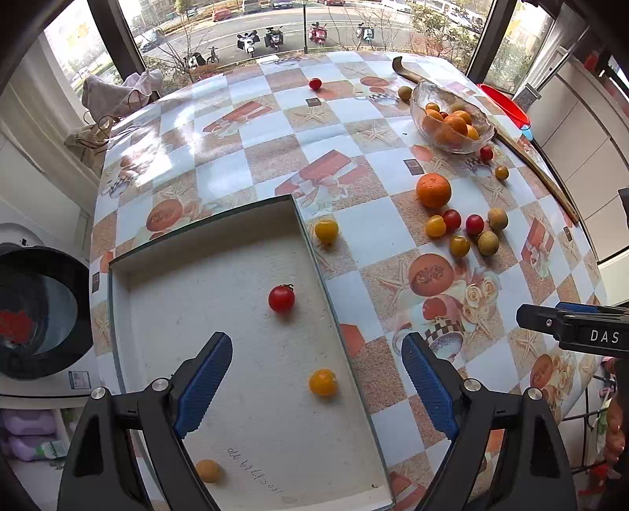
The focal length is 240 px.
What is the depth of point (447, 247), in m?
0.225
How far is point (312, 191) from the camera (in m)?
0.244
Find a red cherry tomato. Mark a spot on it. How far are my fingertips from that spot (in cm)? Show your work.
Where the fingertips would meet: at (316, 331), depth ≈ 13.1 cm
Red cherry tomato: at (281, 298), depth ≈ 18.9 cm
Ahead = object depth - fingertip depth = 18.9 - 13.1 = 5.8 cm
Right of the fingertips ≈ -2.7 cm
Down from the fingertips ≈ -1.1 cm
Straight-line distance = sqrt(ahead^2 + right^2 + down^2) = sqrt(5.8^2 + (-2.7)^2 + (-1.1)^2) = 6.5 cm
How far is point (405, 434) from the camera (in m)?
0.170
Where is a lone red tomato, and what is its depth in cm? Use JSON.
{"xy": [315, 83], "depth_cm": 29.8}
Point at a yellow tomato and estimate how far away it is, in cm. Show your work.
Position in the image: (326, 230)
Edges: (319, 221), (334, 241)
Size in the image = sqrt((334 - 319)^2 + (241 - 221)^2) = 25 px
Physical size ≈ 2.2 cm
Distance = focal length * physical size / size in the image = 240 * 2.2 / 25 = 21.1 cm
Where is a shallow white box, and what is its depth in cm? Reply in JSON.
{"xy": [188, 275], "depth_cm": 21.3}
